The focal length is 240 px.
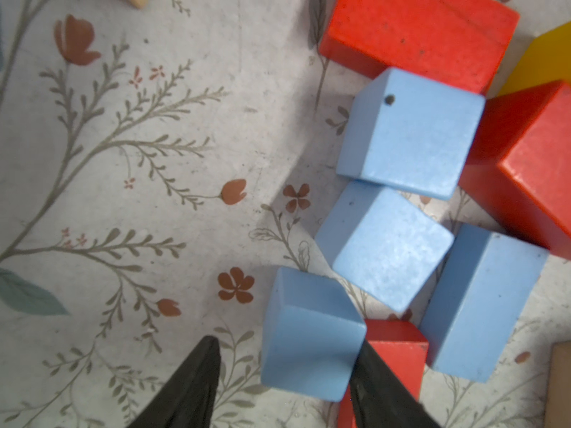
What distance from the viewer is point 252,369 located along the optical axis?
120 mm

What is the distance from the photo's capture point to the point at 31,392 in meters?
0.118

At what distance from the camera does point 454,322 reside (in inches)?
3.98

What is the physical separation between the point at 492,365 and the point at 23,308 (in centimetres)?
21.4

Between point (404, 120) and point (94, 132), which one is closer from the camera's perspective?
point (404, 120)

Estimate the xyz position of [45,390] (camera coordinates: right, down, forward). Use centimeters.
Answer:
(-11.7, 8.1, 11.8)

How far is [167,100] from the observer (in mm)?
97

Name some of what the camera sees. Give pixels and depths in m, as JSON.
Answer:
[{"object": "blue cube", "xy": [311, 326], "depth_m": 0.083}]

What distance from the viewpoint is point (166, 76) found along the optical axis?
0.095 m

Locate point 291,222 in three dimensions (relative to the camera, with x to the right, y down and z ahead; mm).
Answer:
(2, 4, 108)

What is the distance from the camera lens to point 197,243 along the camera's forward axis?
108 millimetres

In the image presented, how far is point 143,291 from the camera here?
0.364ft

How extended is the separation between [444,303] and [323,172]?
7.7 cm

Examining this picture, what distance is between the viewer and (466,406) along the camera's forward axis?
0.423 ft

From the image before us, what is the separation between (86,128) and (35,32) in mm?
36

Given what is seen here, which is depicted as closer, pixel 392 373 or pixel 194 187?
pixel 392 373

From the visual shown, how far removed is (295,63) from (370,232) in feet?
0.228
